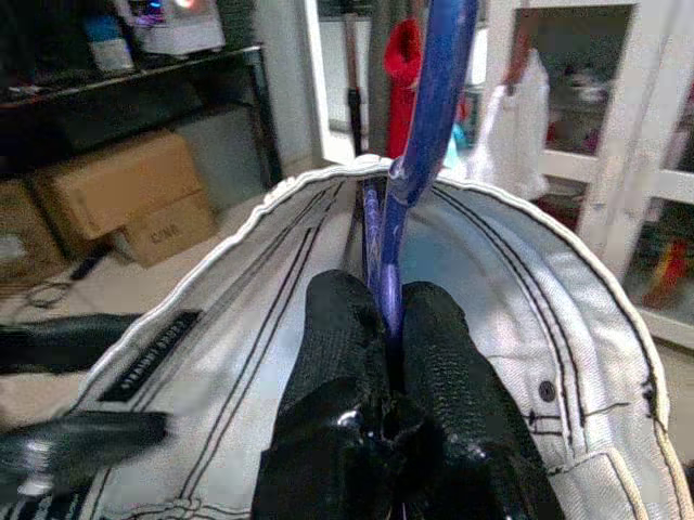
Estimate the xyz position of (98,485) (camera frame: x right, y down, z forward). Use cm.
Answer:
(-8.5, 7.9, 15.1)

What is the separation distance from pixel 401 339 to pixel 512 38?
1.011m

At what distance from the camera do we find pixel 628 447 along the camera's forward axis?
0.111 metres

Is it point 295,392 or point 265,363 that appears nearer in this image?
point 295,392

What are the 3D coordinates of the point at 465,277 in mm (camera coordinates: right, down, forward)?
(34, 6, 126)

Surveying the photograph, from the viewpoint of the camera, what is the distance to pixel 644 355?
11.0 cm

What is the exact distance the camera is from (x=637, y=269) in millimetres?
994

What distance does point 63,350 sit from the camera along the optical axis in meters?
0.166

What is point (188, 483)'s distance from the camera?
0.152 meters

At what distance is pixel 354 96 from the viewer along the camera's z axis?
79.5 centimetres

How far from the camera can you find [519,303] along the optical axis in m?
0.127

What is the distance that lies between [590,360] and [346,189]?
79 millimetres

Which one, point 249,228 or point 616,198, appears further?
point 616,198

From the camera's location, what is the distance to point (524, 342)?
0.128 meters

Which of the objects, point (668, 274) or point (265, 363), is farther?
point (668, 274)

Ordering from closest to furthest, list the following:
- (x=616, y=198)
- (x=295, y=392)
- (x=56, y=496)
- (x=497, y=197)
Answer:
(x=295, y=392)
(x=497, y=197)
(x=56, y=496)
(x=616, y=198)

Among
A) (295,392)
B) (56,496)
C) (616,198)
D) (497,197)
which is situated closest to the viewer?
(295,392)

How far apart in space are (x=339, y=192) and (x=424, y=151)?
2.24 inches

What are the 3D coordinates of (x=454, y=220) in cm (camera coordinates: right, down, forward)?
(2.8, -0.9, 11.7)

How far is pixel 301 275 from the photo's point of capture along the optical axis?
136 mm

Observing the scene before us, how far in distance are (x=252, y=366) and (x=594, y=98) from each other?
999 mm

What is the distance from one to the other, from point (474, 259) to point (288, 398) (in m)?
0.077

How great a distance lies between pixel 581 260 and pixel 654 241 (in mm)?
1028
